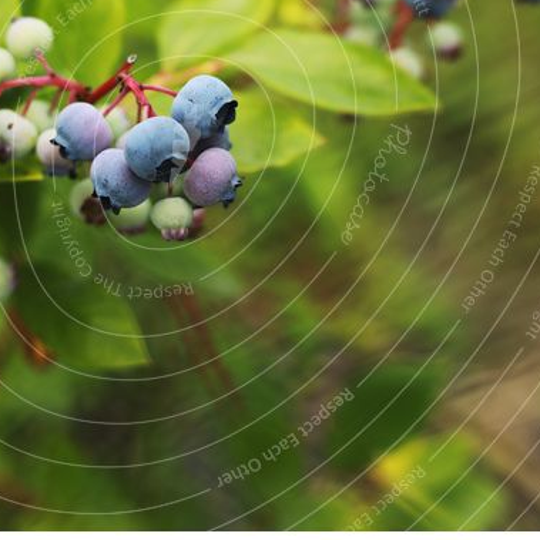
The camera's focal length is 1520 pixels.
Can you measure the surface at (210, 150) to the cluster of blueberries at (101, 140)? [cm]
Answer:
roughly 2.0 centimetres
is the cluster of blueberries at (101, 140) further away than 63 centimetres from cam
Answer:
Nope.
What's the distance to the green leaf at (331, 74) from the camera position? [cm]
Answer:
Looks like 31.9 centimetres.
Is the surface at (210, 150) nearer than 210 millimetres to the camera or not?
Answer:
Nope.
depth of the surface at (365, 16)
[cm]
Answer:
It's about 34.1 centimetres away.
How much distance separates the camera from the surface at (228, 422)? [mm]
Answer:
Depth: 427 millimetres.
